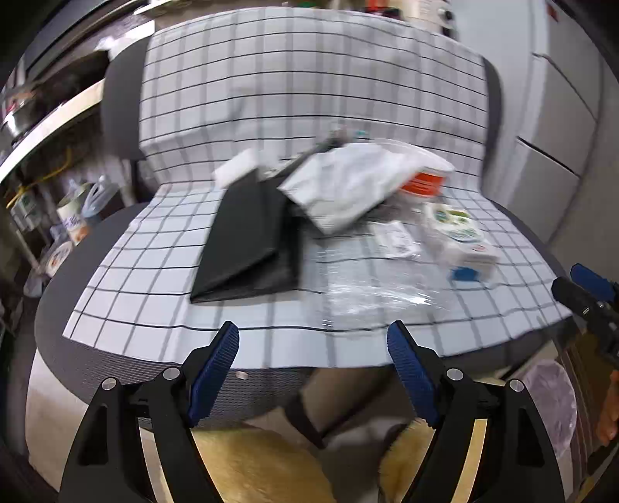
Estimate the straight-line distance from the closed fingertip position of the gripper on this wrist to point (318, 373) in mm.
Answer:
51

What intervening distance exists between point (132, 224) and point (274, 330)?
312mm

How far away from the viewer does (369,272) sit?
0.23 metres

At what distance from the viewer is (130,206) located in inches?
13.83

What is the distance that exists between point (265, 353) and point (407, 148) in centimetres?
41.3

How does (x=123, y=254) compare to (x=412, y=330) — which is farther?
(x=123, y=254)

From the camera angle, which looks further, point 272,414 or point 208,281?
point 208,281

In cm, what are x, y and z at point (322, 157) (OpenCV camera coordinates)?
(1.1, -11.5, 24.0)

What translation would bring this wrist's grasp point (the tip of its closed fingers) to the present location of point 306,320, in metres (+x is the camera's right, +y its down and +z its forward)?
(-0.004, 0.010, 0.055)

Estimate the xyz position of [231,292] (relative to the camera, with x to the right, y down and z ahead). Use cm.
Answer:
(-6.7, 2.4, 19.0)

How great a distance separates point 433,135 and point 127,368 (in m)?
0.57

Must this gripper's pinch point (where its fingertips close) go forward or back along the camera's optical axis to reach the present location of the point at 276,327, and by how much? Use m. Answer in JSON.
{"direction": "forward", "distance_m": 0.050}

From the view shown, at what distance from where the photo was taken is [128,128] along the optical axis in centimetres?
27.9

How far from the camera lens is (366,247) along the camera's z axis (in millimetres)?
252

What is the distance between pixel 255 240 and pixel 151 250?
182 mm

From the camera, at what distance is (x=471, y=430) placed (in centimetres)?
4.2

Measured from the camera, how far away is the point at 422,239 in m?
0.28

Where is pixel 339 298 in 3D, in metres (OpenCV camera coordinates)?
(0.024, 0.029, 0.203)

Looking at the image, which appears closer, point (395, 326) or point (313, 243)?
point (395, 326)

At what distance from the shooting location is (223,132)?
32.9 cm

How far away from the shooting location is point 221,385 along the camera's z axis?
0.08 m

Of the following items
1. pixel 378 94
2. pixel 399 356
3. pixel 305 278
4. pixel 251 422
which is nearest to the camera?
pixel 399 356

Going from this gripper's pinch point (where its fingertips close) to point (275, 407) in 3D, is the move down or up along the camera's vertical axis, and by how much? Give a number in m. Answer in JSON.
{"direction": "down", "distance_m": 0.068}

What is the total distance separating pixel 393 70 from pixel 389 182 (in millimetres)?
258

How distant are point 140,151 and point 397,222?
0.43 m

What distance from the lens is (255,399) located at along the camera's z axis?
147mm

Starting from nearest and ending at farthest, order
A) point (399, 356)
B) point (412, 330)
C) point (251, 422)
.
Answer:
point (399, 356)
point (251, 422)
point (412, 330)
